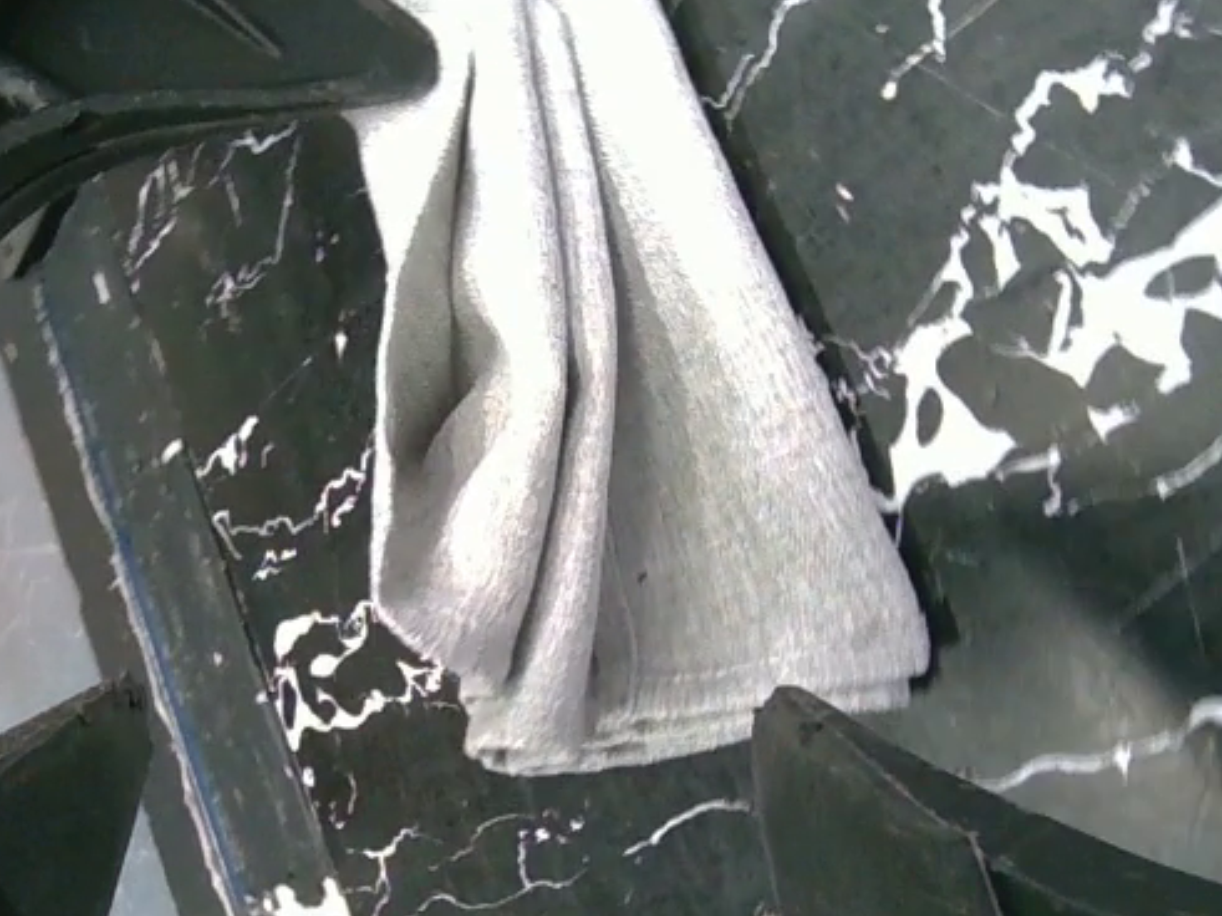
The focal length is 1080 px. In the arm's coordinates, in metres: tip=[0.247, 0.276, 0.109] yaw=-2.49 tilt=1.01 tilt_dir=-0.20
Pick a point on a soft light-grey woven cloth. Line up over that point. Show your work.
Soft light-grey woven cloth: at (640, 566)
Going straight down, the gripper lands at: (747, 620)
Offset right in the image ≈ -0.025 m
Offset up in the image ≈ 0.008 m
Image right, in the arm's axes = (cos(yaw), sin(yaw)) = (cos(-2.49), sin(-2.49)) = (-0.795, -0.606)
Image up, in the arm's axes = (-sin(yaw), cos(yaw)) = (0.606, -0.795)
Move = offset right × image right + offset up × image up = -0.025 × (-0.795, -0.606) + 0.008 × (0.606, -0.795) = (0.025, 0.009) m
Target = tip + move = (0.247, 0.276) + (0.025, 0.009) = (0.272, 0.285) m
Length of the move = √(0.025² + 0.009²) = 0.027 m
Lined up to begin with (within 0.02 m)? 0.027 ≥ 0.02, so no
